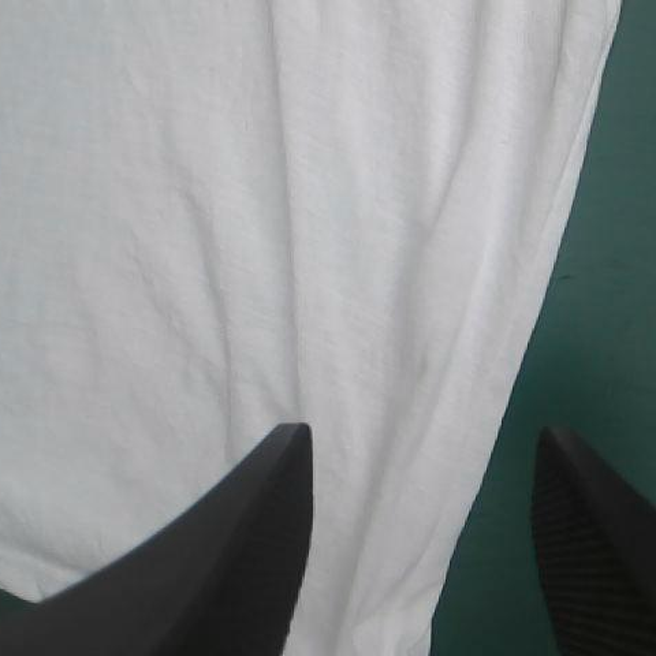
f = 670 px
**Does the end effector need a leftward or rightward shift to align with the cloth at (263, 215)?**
left

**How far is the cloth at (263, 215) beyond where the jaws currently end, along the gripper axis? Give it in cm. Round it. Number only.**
18

